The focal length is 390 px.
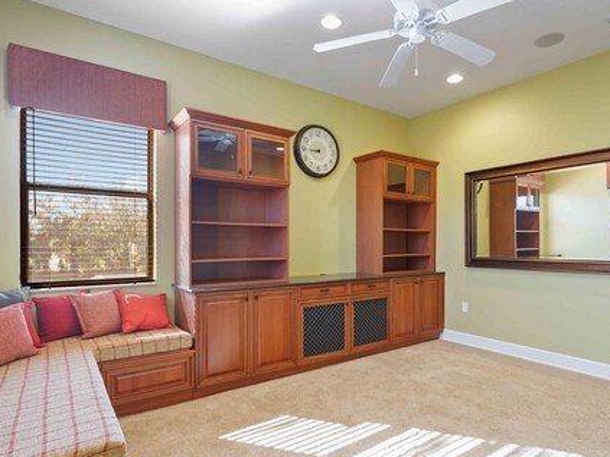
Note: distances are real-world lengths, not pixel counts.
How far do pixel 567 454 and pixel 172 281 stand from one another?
3.27 m

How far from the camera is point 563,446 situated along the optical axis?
2.17m

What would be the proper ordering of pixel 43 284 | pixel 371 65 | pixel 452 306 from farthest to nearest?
pixel 452 306, pixel 371 65, pixel 43 284

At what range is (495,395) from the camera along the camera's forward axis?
296 centimetres

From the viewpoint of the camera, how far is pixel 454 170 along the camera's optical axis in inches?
188

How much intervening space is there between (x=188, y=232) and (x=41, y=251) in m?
1.05

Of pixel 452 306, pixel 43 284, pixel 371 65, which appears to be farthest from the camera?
pixel 452 306

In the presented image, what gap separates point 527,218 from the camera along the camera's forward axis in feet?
13.3

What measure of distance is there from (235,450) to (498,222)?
3564mm

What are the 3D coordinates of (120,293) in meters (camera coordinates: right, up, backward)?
(-1.45, -0.53, -3.35)

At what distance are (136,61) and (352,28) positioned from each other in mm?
1894

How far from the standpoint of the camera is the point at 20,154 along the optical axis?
10.6 feet

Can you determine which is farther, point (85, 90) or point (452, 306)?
point (452, 306)

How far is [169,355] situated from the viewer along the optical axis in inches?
123

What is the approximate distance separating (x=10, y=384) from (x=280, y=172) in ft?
8.39

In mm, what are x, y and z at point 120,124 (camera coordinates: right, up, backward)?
(-1515, 866, -3525)

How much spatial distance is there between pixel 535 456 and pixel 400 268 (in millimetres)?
3155

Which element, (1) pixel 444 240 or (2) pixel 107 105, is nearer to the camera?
(2) pixel 107 105

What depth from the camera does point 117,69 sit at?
138 inches

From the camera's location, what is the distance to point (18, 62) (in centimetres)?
315

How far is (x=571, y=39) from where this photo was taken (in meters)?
3.21

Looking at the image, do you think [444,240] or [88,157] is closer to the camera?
[88,157]

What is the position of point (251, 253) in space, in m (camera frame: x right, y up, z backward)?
(-0.52, -0.26, -4.17)
